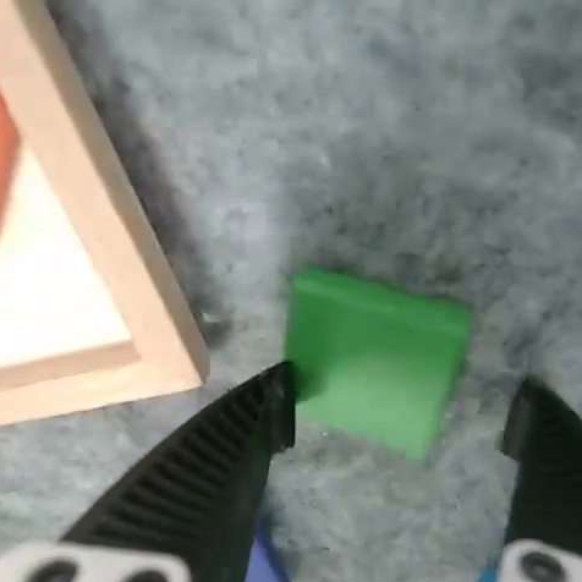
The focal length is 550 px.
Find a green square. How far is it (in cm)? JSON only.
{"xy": [374, 351], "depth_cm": 10.9}
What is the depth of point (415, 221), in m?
0.105
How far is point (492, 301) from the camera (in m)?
0.112
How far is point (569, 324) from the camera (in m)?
0.113
